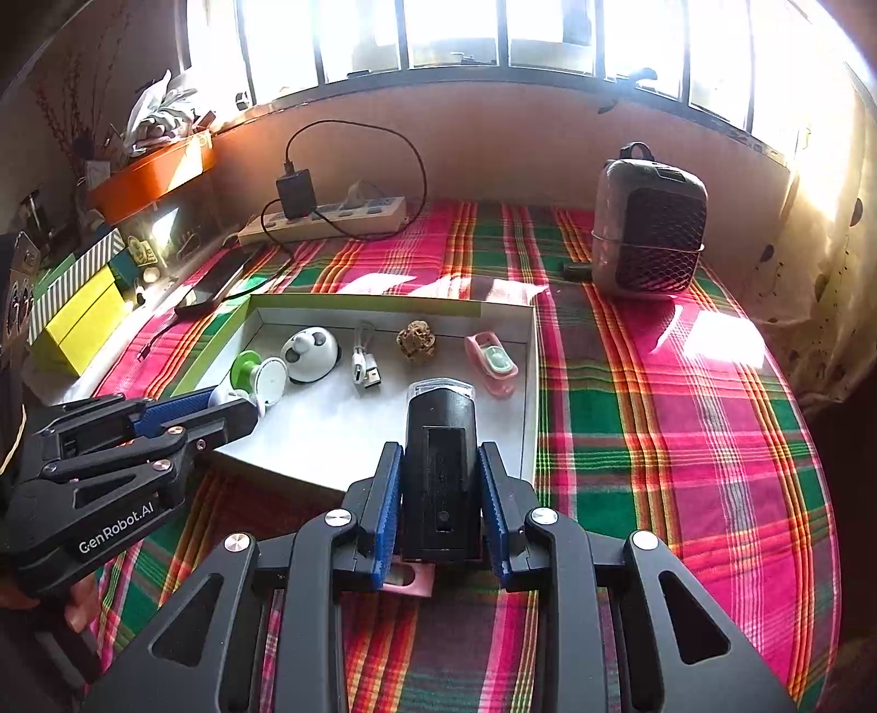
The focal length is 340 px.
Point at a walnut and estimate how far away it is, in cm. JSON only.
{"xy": [415, 340], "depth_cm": 21.7}
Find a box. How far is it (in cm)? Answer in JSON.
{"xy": [327, 431], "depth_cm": 20.4}
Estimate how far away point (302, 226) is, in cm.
40.5
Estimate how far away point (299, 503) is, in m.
0.172
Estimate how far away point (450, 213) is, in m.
0.438
